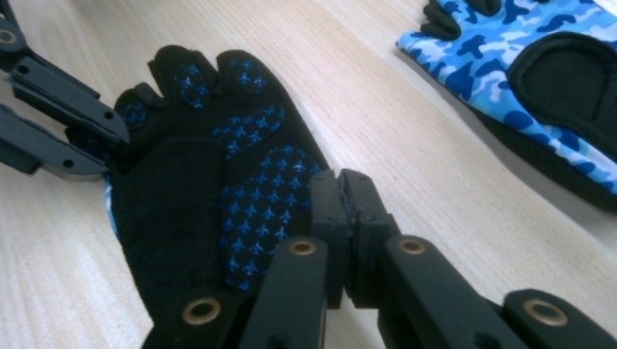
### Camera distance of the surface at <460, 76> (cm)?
13.1 cm.

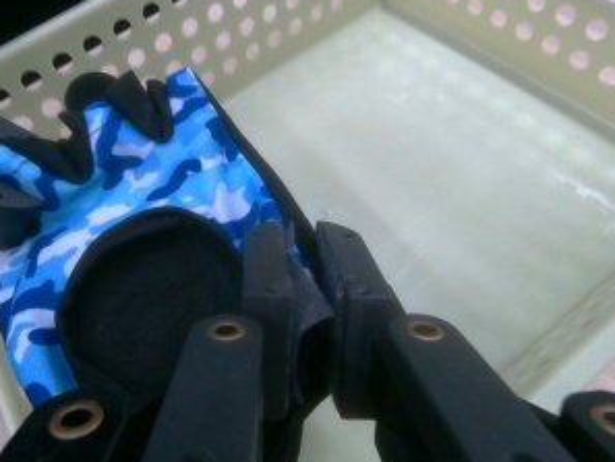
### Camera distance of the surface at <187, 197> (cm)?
10.1 cm.

